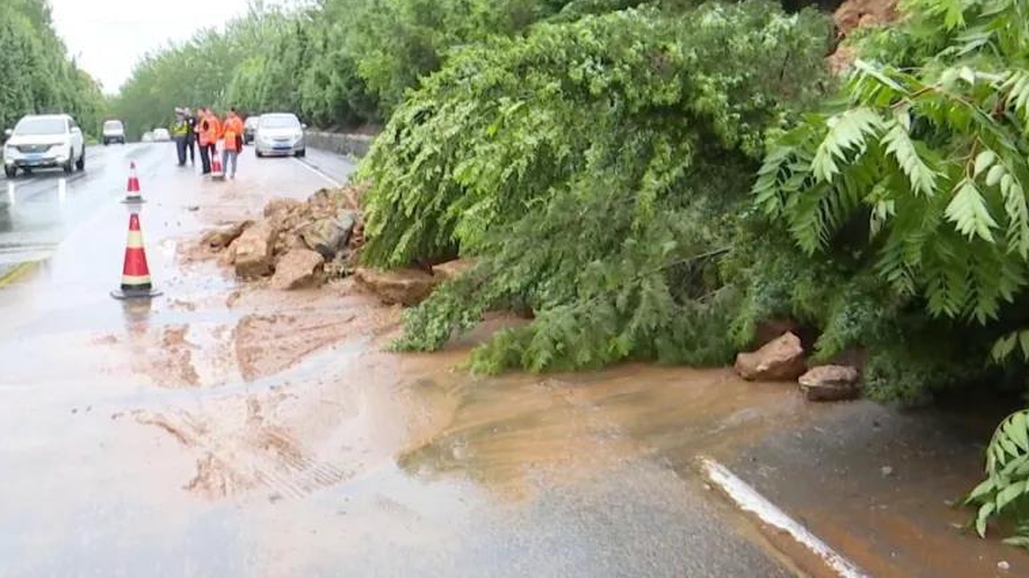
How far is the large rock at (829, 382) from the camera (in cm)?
534.0
